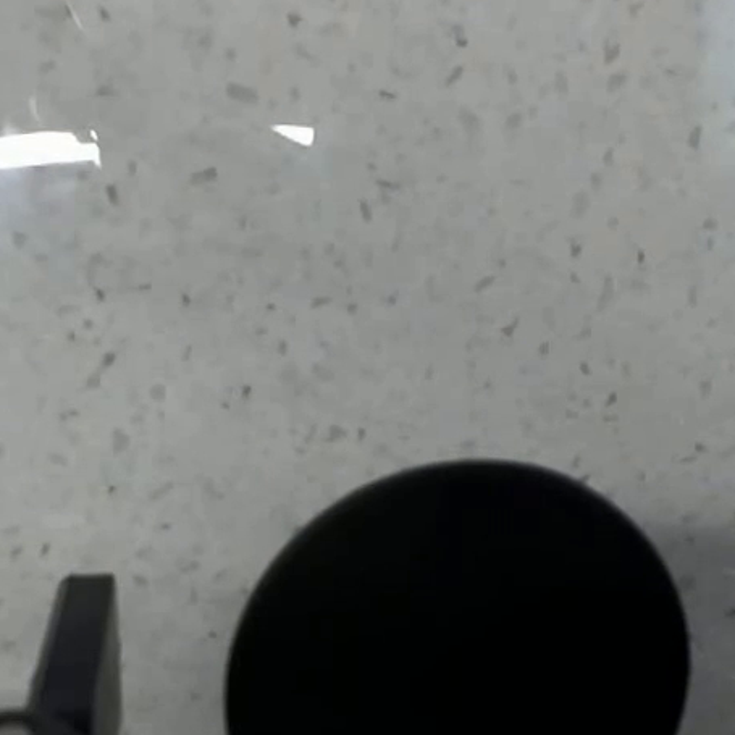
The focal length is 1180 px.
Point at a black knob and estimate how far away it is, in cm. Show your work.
Position in the image: (462, 666)
Endpoints: (225, 700), (688, 636)
Span in pixels = √((688 - 225)² + (700 - 636)²) = 467 px
Real span ≈ 5.7 cm
Distance = focal length × real span / span in pixels = 1180 × 5.7 / 467 = 14.4 cm
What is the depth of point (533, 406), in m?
0.20
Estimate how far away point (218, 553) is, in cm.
20.7
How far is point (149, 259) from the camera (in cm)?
19.2
